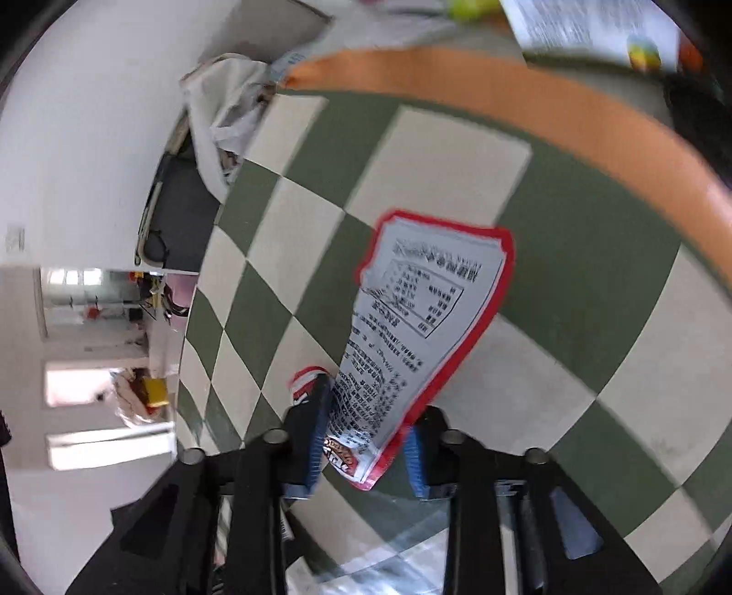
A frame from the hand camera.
### If you measured straight from the spot at (204,364) to the spot at (546,280) with a ruler, what would you get?
A) 0.900 m
B) 0.326 m
C) 0.197 m
D) 0.542 m
B

### If you measured straight from the spot at (169,501) to the spot at (200,233) with a ruler, what would you get?
A) 0.600 m
B) 2.611 m
C) 0.979 m
D) 1.599 m
C

### If you measured straight from the spot at (135,343) to the spot at (277,112) with a ruler, what would you get?
A) 1.114 m
B) 2.383 m
C) 5.096 m
D) 0.521 m
C

### Depth-wise, which is further back, the spot at (169,501) or the spot at (277,112)?
A) the spot at (277,112)
B) the spot at (169,501)
A

### When you look at this photo, can you tell me which of the two, the spot at (204,364) or the spot at (135,343), is positioned farther away from the camera that took it?
A) the spot at (135,343)
B) the spot at (204,364)
A

### The spot at (346,131) — depth?
A) 0.769 m
B) 0.073 m
C) 0.351 m
D) 0.160 m
D

